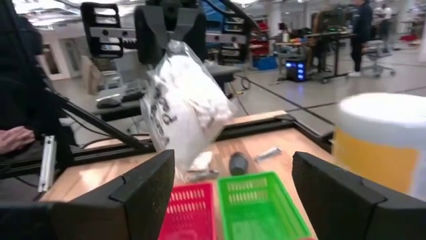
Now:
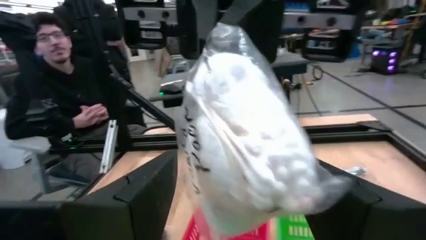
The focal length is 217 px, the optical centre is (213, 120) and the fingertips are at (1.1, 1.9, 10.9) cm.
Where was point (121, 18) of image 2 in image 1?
[88, 35]
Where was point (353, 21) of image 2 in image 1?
[245, 39]
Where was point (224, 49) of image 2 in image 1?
[178, 54]
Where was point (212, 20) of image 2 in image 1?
[165, 37]
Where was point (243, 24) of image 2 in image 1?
[185, 40]
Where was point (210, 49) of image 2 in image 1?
[169, 53]
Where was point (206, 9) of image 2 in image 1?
[160, 30]
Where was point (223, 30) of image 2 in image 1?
[175, 43]
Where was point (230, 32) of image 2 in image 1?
[179, 45]
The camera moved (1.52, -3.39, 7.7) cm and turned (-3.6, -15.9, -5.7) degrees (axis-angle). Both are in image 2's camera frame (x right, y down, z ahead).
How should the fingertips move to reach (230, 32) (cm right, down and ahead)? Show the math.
Match in image 1: (179, 45)
Lens distortion: small, but the shift is too small to rely on once the turn is undone
Depth by eye ≈ 9.8 cm
Right of the camera = (x - centre x) · depth / focal length = (230 - 213) · 9.8 / 217 = 0.8 cm
Down from the camera = (y - centre y) · depth / focal length = (32 - 120) · 9.8 / 217 = -4.0 cm
Offset = (right, down, depth) - fingertips = (0.8, -4.0, 9.8) - (1.1, 1.9, 10.9) = (-0.3, -5.9, -1.1) cm
Would the fingertips close on that exact spot? no
